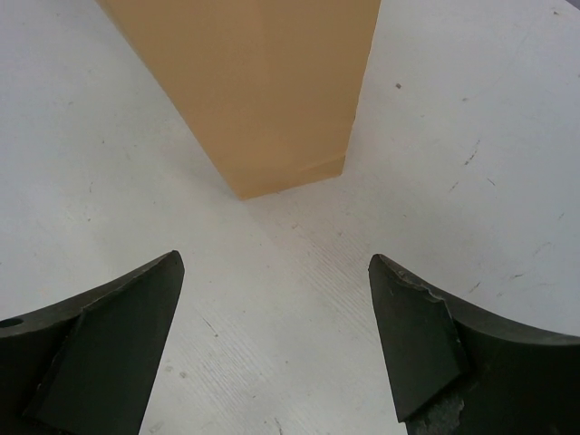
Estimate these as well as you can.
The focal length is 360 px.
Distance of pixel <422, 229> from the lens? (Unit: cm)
35.9

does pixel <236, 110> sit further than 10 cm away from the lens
yes

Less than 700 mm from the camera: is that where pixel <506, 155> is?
yes

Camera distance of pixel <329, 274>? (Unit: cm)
35.3

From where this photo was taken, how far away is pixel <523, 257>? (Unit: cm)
34.9

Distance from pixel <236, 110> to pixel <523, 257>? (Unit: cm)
31.4

